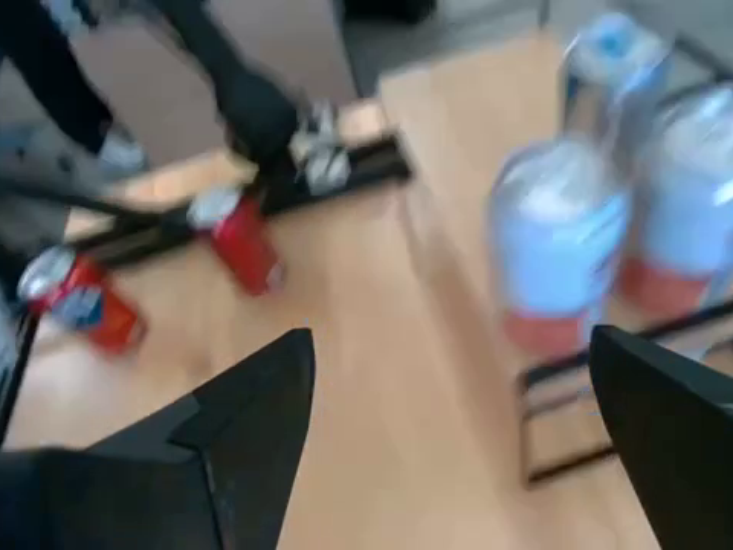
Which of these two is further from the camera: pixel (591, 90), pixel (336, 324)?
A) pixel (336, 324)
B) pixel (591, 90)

A

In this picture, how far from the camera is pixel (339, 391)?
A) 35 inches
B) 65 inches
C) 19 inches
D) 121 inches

C

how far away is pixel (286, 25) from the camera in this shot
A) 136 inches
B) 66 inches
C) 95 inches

B

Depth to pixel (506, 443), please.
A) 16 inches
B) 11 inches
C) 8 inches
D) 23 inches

A

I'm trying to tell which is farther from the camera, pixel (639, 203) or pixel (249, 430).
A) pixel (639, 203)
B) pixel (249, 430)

A

